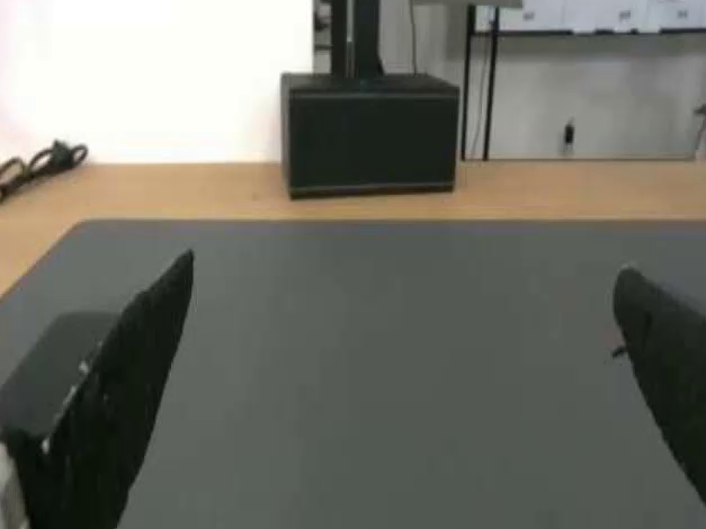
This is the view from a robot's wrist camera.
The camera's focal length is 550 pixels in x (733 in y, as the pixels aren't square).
[INFO] the spot at pixel (321, 214) camera depth: 58 centimeters.
[INFO] the spot at pixel (328, 114) camera depth: 60 centimeters.
[INFO] the spot at pixel (83, 475) camera depth: 9 centimeters.
[INFO] the spot at pixel (216, 250) camera depth: 49 centimeters.
